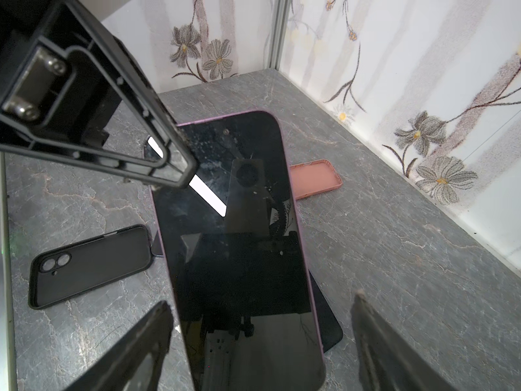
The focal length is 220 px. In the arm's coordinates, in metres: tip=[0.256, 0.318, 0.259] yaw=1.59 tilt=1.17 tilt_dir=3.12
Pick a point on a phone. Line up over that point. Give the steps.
Phone: pixel (72, 269)
Spot straight below the gripper: (250, 329)
Offset right in the image: about -0.243 m
Offset up in the image: about 0.099 m
Image right, in the arm's axes = (cos(yaw), sin(yaw)) = (cos(1.59), sin(1.59)) = (-0.019, 1.000)
Image up, in the arm's axes = (-sin(yaw), cos(yaw)) = (-1.000, -0.019)
Move = offset right * image right + offset up * image up = -0.243 * (-0.019, 1.000) + 0.099 * (-1.000, -0.019) = (-0.094, -0.245) m
New position = tip + move = (0.256, 0.318) + (-0.094, -0.245) = (0.162, 0.073) m
Distance to move = sqrt((-0.094)^2 + (-0.245)^2) = 0.262 m
Lined up before moving (within 0.02 m)? 0.262 >= 0.02, so no
